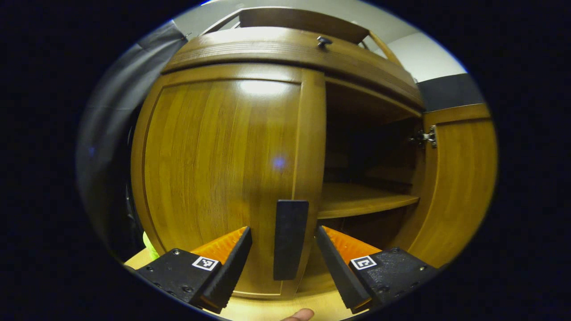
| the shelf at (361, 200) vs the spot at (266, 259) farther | shelf at (361, 200) |
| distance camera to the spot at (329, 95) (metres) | 0.22 |
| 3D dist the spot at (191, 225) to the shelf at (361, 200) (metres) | 0.28 |
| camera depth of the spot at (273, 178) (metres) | 0.14 |
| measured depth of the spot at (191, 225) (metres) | 0.13 |
